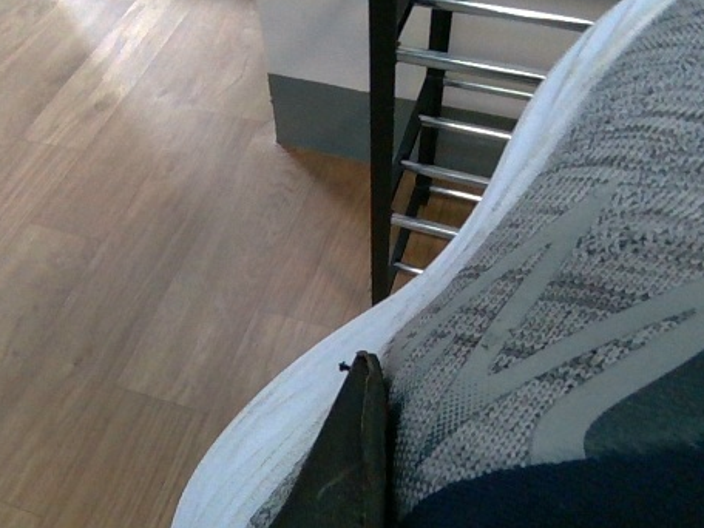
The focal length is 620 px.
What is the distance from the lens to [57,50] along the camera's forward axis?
1.12 meters

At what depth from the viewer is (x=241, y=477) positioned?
0.11m

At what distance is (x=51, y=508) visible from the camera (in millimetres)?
663

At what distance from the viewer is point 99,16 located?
117.8cm

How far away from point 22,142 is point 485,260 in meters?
1.07

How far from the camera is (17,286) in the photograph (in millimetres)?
821

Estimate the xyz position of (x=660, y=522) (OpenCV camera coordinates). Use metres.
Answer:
(0.031, 0.026, 0.064)

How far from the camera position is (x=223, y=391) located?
0.72m

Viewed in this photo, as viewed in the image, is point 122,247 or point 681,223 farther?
point 122,247

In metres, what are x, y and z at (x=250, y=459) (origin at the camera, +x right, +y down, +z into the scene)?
(-0.019, 0.036, 0.115)

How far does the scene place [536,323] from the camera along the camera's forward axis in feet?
0.27

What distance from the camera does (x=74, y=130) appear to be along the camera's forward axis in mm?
993

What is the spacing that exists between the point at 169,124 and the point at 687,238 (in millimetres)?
997

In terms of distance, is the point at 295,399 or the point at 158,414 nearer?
the point at 295,399

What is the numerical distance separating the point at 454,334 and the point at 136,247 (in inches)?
32.20

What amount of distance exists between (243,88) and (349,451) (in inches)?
40.49

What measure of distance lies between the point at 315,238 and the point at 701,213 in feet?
2.50

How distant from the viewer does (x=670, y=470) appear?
0.07 m

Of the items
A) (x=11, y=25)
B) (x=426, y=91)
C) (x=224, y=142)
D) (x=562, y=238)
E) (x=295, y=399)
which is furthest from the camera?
(x=11, y=25)

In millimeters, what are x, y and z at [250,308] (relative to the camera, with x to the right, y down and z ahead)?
(-128, 55, 780)

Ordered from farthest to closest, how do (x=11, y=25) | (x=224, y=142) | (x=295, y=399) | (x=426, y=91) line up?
1. (x=11, y=25)
2. (x=224, y=142)
3. (x=426, y=91)
4. (x=295, y=399)

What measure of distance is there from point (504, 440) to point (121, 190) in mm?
922

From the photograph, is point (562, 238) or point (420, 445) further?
point (562, 238)
